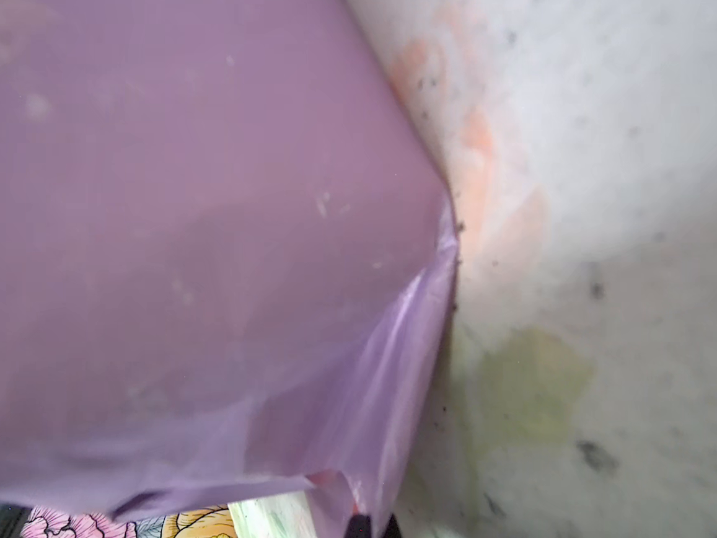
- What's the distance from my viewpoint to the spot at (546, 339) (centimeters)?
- Approx. 6.0cm.
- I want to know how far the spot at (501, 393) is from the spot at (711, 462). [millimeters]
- Approx. 30mm.
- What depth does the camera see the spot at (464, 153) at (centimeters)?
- Approx. 6.3cm.
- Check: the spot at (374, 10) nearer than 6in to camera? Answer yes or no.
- Yes.
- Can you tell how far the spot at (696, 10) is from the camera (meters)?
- Approx. 0.039m.
